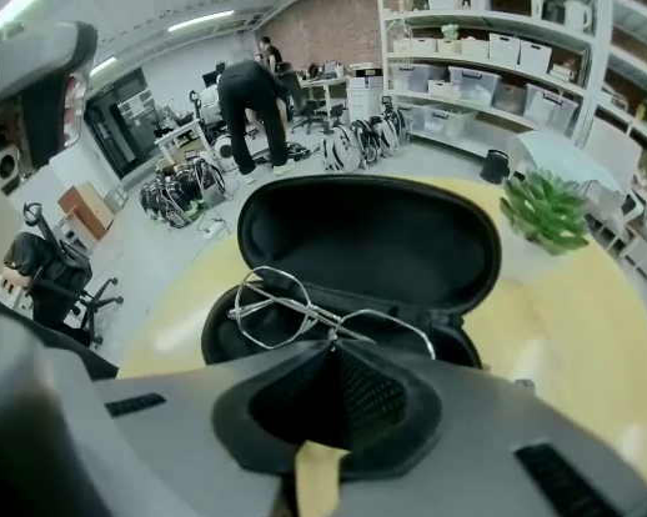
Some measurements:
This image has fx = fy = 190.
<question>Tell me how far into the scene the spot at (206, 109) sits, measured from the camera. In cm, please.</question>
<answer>Looks like 251.4 centimetres.</answer>
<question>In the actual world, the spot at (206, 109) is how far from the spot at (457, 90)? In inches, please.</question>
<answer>Roughly 149.7 inches in a straight line.</answer>
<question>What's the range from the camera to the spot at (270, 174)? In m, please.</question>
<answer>The depth is 1.891 metres.</answer>
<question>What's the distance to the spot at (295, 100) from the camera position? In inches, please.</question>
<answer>Around 86.2 inches.</answer>
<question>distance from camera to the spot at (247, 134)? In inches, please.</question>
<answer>It's 124.5 inches away.</answer>
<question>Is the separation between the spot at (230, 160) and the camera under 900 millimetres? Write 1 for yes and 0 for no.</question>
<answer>0</answer>
